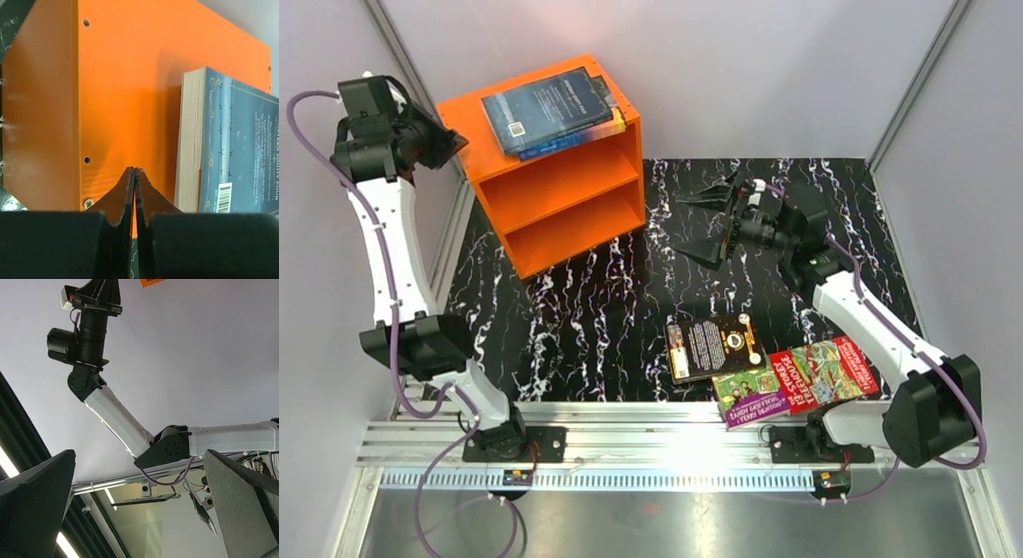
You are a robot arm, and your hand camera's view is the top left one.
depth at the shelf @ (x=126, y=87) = 19.0 centimeters.
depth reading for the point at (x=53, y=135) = 20.6 centimeters.
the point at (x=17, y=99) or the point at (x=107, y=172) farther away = The point at (x=17, y=99).
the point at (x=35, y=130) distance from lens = 25.4 centimeters.
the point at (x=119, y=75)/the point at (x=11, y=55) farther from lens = The point at (x=11, y=55).
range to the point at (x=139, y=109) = 19.8 centimeters.
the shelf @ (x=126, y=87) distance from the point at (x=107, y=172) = 7.2 centimeters.
